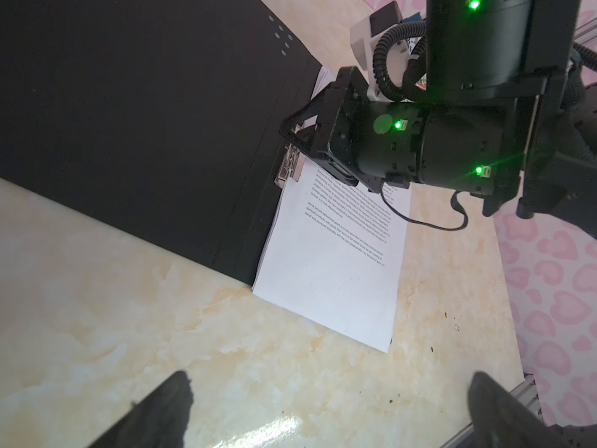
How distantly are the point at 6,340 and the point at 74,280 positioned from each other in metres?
0.041

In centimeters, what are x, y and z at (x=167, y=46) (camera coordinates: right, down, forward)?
(-11.7, -15.1, 27.2)

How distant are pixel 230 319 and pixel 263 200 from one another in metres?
0.111

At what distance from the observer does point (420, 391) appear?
14.90 inches

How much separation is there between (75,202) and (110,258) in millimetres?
41

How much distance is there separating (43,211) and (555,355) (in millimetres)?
927

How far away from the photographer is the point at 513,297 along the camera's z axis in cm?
69.1

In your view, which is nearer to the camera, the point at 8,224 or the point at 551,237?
the point at 8,224

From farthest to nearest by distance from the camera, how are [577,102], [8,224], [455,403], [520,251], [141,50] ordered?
1. [520,251]
2. [455,403]
3. [141,50]
4. [8,224]
5. [577,102]

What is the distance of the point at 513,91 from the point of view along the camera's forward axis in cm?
14.1

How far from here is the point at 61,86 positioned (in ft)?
0.719

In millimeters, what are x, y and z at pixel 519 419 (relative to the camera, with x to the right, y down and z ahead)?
(55, 45, 64)

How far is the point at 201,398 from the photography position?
226 millimetres

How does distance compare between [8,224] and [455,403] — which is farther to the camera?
[455,403]

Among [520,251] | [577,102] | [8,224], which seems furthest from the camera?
[520,251]

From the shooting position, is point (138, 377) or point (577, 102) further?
point (138, 377)

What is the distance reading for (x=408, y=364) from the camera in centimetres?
37.4

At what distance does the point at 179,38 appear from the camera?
281 millimetres

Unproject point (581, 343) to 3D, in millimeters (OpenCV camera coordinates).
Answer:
(644, 254, 576)

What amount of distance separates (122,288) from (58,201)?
0.066 metres

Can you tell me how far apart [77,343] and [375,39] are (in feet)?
0.993

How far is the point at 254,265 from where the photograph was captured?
275 mm

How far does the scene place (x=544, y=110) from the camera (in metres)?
0.135
